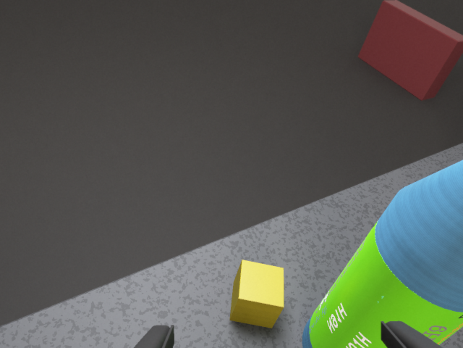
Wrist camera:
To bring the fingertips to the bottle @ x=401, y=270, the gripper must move 6cm to the right, 1cm up and 5cm forward.
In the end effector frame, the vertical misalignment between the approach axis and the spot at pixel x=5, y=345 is 5cm down.
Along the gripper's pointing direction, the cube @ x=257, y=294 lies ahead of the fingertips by 12cm.
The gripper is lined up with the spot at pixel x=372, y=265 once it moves 5cm to the right and 0cm up.
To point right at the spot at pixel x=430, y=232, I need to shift 7cm to the right and 3cm up.
